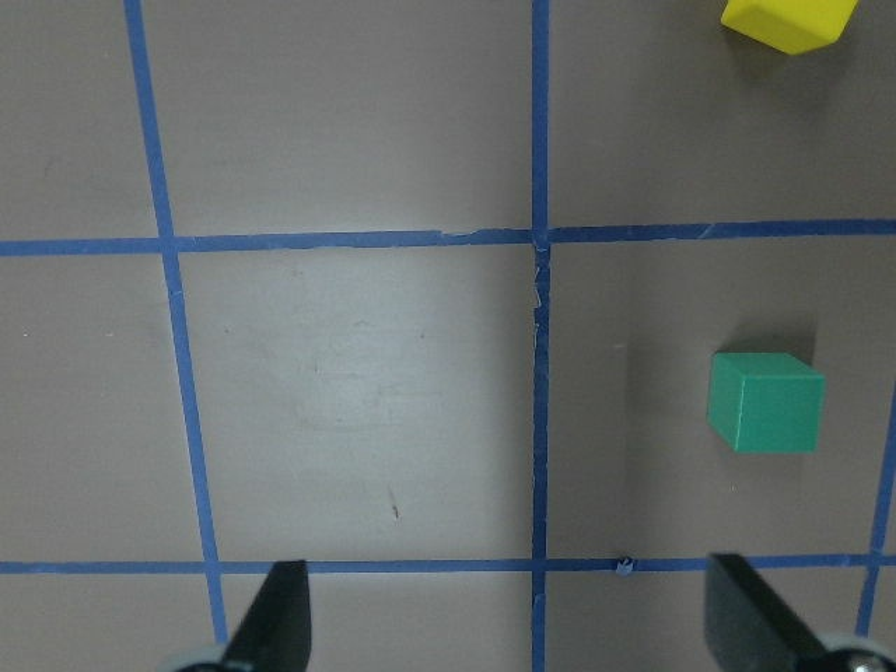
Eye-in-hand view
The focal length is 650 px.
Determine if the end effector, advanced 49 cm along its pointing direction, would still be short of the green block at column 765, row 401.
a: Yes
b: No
b
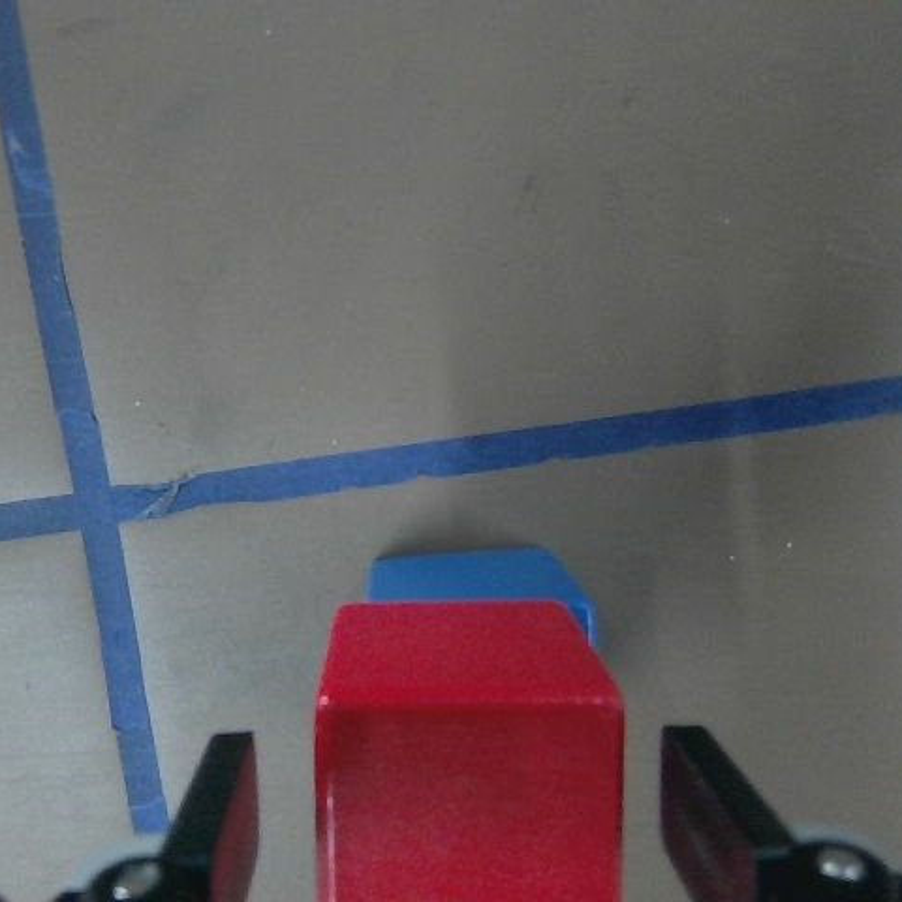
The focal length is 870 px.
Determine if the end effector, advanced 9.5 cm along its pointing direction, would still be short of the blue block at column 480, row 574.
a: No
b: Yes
a
